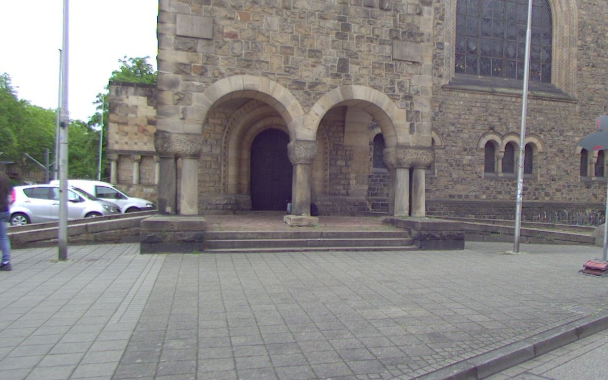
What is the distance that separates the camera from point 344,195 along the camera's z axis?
18228 mm

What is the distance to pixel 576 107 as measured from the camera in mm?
22336

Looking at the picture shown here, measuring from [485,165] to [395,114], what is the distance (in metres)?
10.2

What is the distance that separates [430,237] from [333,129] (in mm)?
7845

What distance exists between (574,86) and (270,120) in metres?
14.8

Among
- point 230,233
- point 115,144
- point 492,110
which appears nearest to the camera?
point 230,233

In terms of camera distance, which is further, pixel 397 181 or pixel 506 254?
pixel 397 181

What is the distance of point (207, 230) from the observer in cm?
1106

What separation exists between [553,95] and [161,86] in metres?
18.3

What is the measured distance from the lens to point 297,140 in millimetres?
12380

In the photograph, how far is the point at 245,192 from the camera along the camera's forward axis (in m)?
18.0

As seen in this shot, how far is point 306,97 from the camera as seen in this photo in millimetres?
12482

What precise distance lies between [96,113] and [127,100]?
60.7 ft

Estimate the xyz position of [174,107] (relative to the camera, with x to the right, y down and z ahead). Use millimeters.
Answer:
(-2956, -1826, 11868)

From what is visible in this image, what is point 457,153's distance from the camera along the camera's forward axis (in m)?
21.1

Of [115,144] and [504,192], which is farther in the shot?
[115,144]

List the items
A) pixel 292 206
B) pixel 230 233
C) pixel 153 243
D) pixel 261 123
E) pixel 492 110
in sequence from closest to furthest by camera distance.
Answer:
pixel 153 243 < pixel 230 233 < pixel 292 206 < pixel 261 123 < pixel 492 110

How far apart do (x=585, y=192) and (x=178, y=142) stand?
19.4 metres

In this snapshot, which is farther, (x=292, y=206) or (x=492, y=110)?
(x=492, y=110)

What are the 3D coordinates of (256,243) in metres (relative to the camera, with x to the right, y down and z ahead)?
(-1.01, 1.11, 10.83)

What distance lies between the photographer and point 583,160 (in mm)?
22863

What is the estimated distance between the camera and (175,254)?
1001 centimetres

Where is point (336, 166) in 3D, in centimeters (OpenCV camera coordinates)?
(121, -85, 1818)
